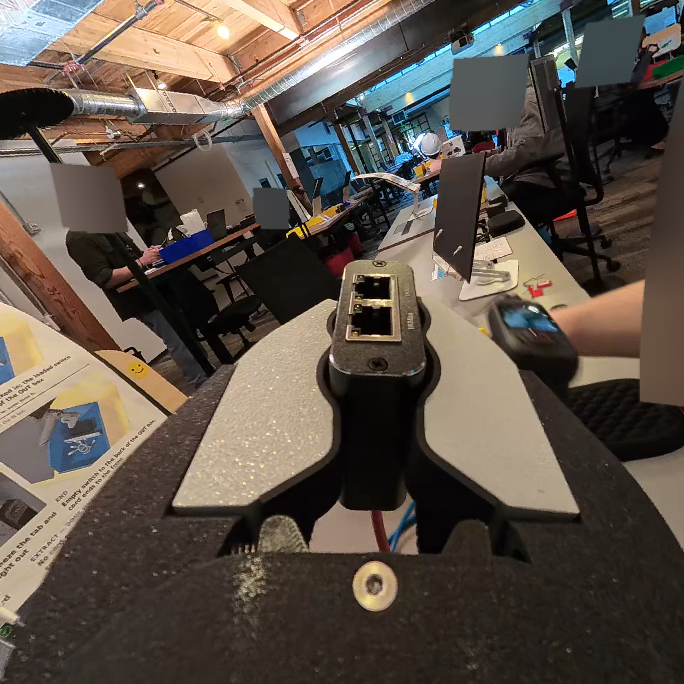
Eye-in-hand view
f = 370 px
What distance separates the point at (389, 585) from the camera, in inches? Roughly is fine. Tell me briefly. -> From the lens, the point at (389, 585) is about 2 inches away.
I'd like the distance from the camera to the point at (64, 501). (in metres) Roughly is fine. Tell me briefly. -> Relative to the camera, the point at (64, 501) sits at a depth of 0.40 metres.
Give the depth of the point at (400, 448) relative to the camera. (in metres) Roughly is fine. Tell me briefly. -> From where the picture was taken, the point at (400, 448) is about 0.09 metres away.
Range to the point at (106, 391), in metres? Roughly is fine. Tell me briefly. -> The point at (106, 391) is at a depth of 0.48 metres.
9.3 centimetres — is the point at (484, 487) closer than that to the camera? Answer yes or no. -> Yes
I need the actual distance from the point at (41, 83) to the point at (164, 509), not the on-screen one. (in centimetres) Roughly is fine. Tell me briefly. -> Going straight from the point at (41, 83) to the point at (164, 509) covers 537 centimetres.
